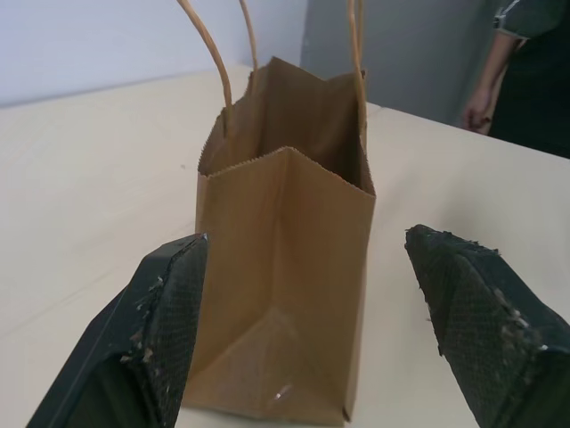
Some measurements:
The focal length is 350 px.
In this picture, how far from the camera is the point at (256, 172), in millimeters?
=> Close to 164 mm.
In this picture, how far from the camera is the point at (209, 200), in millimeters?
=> Close to 146 mm.
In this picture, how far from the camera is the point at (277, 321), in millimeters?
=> Close to 246 mm.
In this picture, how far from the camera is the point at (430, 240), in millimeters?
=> Close to 91 mm.
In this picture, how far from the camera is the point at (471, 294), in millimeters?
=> Close to 71 mm.
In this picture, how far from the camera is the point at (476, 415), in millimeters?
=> Close to 71 mm.
